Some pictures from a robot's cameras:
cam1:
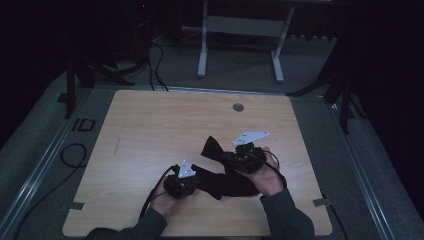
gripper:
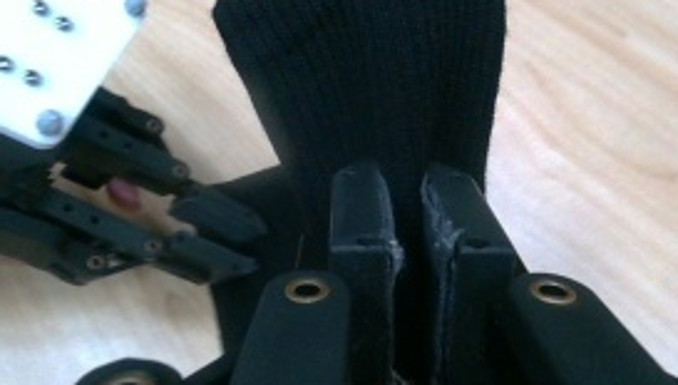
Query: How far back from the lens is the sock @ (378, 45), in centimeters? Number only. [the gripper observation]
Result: 11.3
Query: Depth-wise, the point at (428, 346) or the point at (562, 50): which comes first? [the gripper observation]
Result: point at (428, 346)
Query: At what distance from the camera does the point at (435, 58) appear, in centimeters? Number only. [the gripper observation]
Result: 11.5
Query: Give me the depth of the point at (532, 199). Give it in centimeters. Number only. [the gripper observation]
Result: 26.5
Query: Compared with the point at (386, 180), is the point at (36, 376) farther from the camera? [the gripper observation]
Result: yep
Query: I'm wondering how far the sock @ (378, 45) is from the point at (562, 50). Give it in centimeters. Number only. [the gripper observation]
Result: 23.5
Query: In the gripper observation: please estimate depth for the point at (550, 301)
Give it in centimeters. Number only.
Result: 7.0
